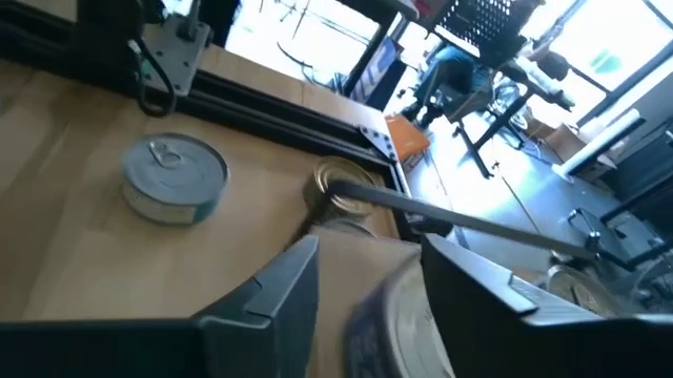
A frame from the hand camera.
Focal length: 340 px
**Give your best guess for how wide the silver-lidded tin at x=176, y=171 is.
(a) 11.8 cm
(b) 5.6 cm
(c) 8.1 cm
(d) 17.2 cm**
(c)

